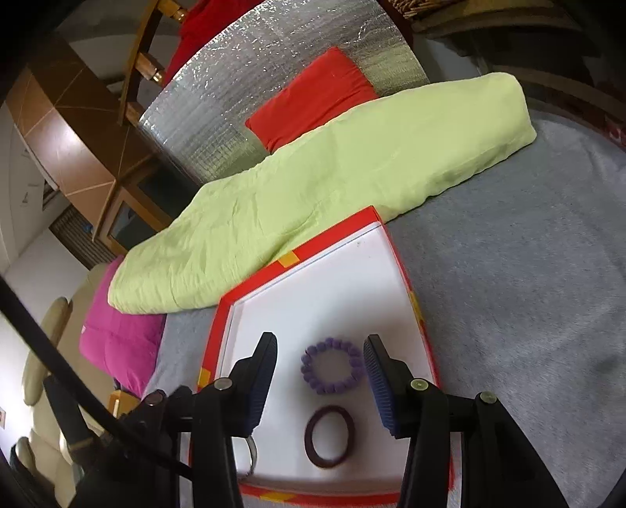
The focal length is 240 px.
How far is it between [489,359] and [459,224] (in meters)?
0.14

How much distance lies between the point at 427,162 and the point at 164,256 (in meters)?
0.49

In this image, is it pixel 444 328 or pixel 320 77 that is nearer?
pixel 444 328

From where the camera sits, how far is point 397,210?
0.838ft

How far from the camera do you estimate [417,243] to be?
0.23m

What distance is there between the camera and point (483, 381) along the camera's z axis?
0.12 meters

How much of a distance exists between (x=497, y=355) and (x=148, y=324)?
2.108 feet

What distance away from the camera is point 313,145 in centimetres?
33.0

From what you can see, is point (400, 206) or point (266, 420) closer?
point (266, 420)

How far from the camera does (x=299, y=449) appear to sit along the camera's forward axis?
0.16 meters

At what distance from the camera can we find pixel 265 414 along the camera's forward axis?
201 mm

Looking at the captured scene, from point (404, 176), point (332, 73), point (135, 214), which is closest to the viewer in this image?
point (404, 176)

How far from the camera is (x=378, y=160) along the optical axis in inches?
10.15

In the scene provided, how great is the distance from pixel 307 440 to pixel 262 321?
163mm

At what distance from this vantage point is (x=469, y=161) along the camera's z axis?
0.677 feet

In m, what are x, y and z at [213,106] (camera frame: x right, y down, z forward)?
(-0.369, -0.601, 0.636)

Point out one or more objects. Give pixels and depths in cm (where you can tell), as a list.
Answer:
- dark maroon hair band [331,436]
- purple bead bracelet [333,365]
- silver bangle [252,449]
- white floor [325,297]: 25.1 cm
- long light-green cushion [333,188]: 29.3 cm

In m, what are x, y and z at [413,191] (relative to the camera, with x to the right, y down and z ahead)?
(0.106, -0.093, 0.238)
